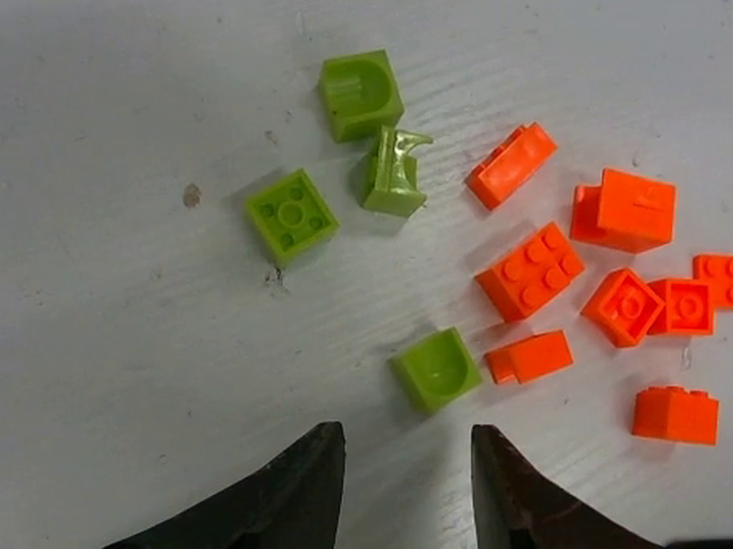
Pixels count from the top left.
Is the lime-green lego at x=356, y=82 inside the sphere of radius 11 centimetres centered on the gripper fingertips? Yes
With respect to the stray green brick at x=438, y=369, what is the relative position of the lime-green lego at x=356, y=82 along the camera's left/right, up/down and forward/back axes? 2.0 centimetres left, 7.0 centimetres up, 0.2 centimetres back
